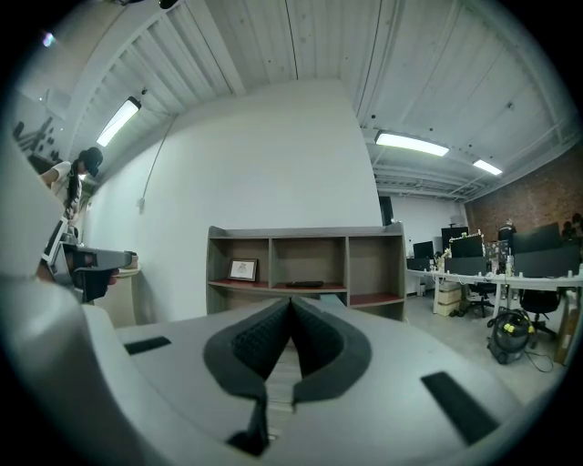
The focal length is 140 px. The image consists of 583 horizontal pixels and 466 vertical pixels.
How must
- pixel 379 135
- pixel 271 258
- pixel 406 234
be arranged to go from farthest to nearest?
pixel 406 234, pixel 379 135, pixel 271 258

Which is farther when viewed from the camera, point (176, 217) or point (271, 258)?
point (176, 217)

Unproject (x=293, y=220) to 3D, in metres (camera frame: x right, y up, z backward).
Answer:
(0.012, 0.054, -0.691)

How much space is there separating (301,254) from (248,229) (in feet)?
0.97

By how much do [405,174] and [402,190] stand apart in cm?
77.3

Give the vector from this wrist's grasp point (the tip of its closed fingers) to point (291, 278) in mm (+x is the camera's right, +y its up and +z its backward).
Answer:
(10, -167, -522)

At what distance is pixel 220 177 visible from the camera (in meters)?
0.80

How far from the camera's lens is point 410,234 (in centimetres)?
283.2

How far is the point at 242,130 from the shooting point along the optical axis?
860 millimetres

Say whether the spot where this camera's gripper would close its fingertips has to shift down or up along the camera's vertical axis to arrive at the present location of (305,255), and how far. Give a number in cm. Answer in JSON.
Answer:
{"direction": "down", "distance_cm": 6.0}

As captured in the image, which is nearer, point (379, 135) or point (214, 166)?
point (214, 166)

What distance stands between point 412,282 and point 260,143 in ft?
13.25

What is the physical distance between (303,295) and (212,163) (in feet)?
3.33

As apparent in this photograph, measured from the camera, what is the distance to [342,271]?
0.55m

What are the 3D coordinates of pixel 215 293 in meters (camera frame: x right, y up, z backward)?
(-0.372, -0.305, -0.591)

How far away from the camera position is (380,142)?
1235mm

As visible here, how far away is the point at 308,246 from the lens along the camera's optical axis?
0.65m

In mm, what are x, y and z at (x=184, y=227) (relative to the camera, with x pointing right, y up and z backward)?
(-701, 23, -770)

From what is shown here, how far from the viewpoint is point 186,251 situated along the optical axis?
0.74 meters

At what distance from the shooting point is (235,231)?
2.269 ft

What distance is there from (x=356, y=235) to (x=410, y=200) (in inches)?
154.27

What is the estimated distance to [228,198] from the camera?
2.498 feet

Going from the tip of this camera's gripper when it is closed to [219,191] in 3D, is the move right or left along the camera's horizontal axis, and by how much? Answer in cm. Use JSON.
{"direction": "left", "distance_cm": 43.5}

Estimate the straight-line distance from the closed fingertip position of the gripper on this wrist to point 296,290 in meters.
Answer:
0.43

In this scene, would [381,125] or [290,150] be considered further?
[381,125]

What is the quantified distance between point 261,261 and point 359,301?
47.7cm

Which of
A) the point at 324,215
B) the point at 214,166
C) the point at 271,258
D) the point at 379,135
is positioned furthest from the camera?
the point at 379,135
